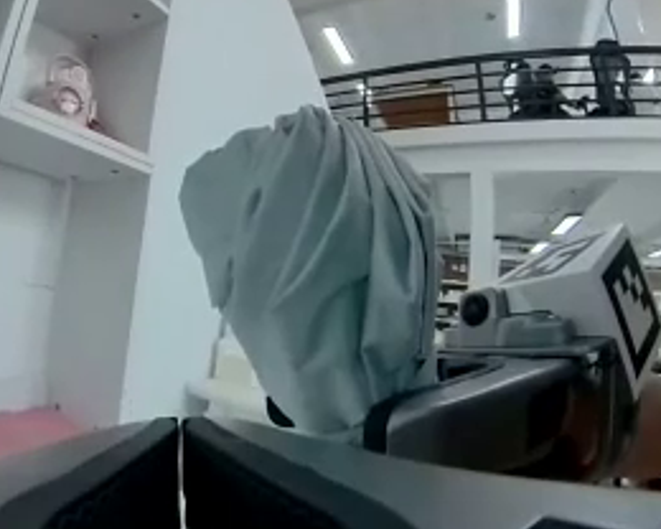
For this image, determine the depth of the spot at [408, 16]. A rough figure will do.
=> 181 in
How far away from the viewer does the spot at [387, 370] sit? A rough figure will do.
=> 6 in
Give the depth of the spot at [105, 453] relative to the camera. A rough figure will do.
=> 3 in
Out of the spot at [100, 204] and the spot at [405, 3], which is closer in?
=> the spot at [100, 204]
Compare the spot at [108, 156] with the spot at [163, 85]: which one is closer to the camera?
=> the spot at [108, 156]
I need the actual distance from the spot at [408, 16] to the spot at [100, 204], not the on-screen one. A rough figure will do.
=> 205 in
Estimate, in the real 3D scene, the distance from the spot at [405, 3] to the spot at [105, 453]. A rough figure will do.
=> 222 in
